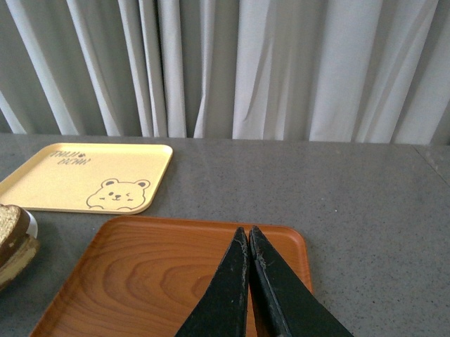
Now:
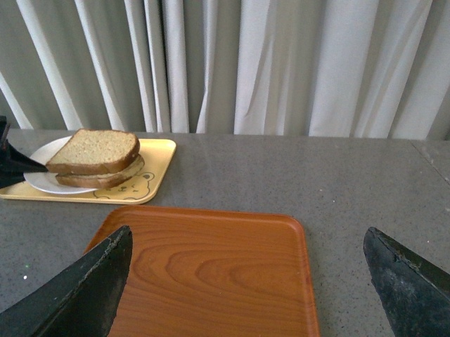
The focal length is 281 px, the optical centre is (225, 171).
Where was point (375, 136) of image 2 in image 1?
[378, 141]
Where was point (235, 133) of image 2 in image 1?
[234, 137]
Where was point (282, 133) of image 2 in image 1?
[282, 138]
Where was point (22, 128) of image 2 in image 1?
[14, 132]
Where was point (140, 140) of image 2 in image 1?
[136, 145]
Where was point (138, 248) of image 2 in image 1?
[132, 263]
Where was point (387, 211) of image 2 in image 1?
[392, 221]
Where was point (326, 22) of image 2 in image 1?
[328, 23]
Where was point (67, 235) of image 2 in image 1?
[58, 248]
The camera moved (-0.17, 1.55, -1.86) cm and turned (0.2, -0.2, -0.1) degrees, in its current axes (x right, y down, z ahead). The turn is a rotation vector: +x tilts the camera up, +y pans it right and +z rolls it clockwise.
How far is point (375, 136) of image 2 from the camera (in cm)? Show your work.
Match in image 1: (378, 141)
Lens distortion: small
With the camera's turn undone = (378, 141) rotated by (-0.2, 0.2, 0.1) degrees = (379, 142)
Parallax in y = 142 - 136 = 6 px, too small to triangulate
Estimated depth ~ 64.9 cm
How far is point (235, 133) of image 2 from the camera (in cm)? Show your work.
Match in image 1: (234, 137)
Lens distortion: small
With the camera's turn undone = (234, 137) rotated by (-0.2, 0.2, 0.1) degrees = (235, 138)
Parallax in y = 138 - 133 = 5 px, too small to triangulate
Estimated depth ~ 69.8 cm
